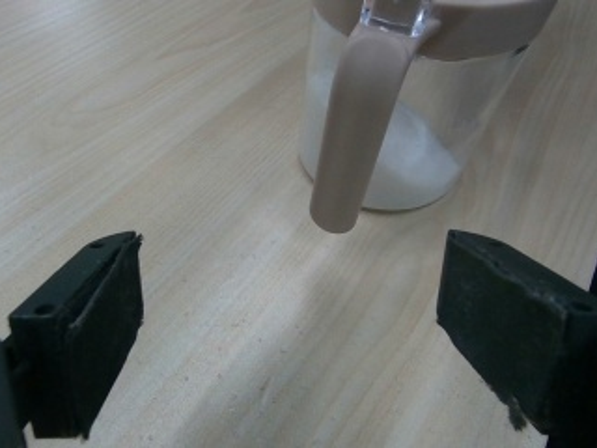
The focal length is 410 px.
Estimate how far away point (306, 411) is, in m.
0.136
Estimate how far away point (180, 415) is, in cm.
13.5
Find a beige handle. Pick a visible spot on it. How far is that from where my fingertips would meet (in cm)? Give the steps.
Where the fingertips would meet: pixel (294, 251), depth: about 11.4 cm
Beige handle: pixel (379, 53), depth: about 10.6 cm
Ahead = object depth - fingertip depth = 10.6 - 11.4 = -0.8 cm
Right of the fingertips: about 2.2 cm
Down from the fingertips: about -5.2 cm
Total distance = sqrt(ahead^2 + right^2 + down^2) = sqrt((-0.8)^2 + 2.2^2 + (-5.2)^2) = 5.7 cm
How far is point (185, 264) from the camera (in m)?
0.171
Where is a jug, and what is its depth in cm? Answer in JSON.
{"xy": [446, 42], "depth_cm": 11.7}
